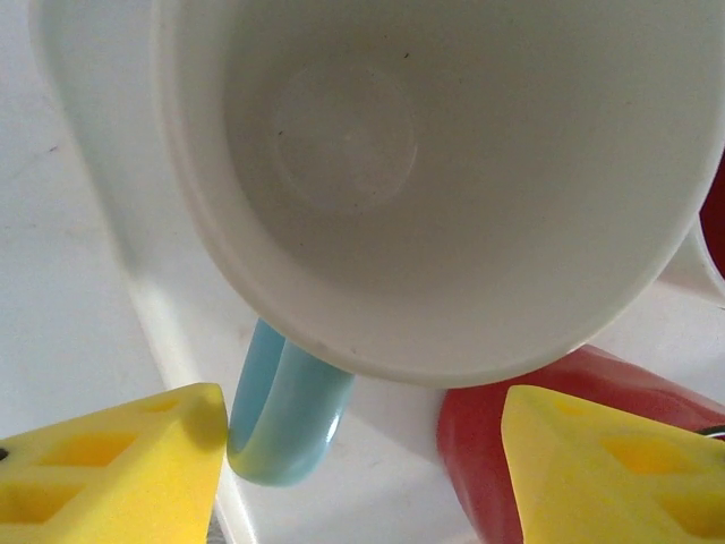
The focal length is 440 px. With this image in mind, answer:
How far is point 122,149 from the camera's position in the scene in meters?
0.141

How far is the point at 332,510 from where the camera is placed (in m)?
0.186

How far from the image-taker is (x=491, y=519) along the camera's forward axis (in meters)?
0.136

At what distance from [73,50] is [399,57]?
0.099m

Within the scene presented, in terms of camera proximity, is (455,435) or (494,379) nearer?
(494,379)

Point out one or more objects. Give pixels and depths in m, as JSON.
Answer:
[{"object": "red cup", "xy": [480, 453], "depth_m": 0.150}]

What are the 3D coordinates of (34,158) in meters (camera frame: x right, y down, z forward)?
(-0.102, -0.035, 0.138)

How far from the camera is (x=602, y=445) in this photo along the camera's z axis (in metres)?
0.069

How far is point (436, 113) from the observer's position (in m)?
0.137

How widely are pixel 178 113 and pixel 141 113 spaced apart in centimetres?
10.6

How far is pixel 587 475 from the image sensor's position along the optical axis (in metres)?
0.062

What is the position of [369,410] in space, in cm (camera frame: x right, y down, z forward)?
(0.4, 5.7, 18.0)

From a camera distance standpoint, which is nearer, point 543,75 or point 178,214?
point 543,75

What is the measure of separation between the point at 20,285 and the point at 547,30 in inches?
6.61

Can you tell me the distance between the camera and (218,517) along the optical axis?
0.172 m

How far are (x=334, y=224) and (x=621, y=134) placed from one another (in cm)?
8.7

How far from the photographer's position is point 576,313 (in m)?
0.072

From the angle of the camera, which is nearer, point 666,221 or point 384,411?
point 666,221
